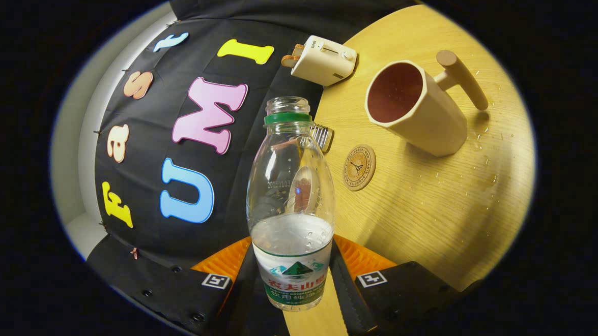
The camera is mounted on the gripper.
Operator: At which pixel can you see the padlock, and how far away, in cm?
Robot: I can't see the padlock here.
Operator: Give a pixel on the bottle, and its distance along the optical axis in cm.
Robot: column 291, row 203, 9.1cm
